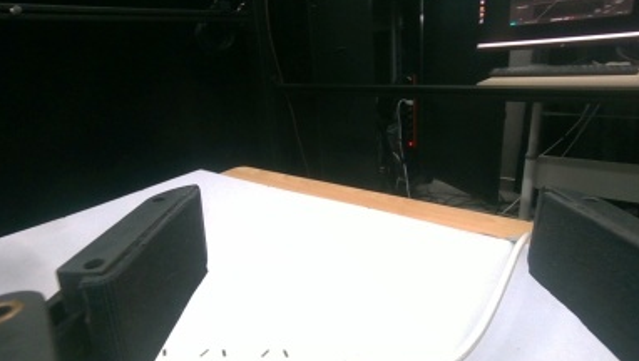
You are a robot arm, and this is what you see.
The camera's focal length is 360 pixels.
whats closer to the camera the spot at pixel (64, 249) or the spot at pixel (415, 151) Looks like the spot at pixel (64, 249).
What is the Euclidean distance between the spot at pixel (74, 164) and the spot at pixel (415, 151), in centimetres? roughly 186.3 centimetres
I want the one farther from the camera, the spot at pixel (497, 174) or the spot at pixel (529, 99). That's the spot at pixel (497, 174).
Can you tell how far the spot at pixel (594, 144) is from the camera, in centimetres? Its depth is about 174.7 centimetres.
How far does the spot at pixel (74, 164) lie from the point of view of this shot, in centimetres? Maybe 86.1 centimetres.
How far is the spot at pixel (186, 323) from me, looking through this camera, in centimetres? 32.4 centimetres from the camera.
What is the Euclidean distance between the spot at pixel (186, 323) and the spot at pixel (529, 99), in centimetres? About 102.6 centimetres apart.
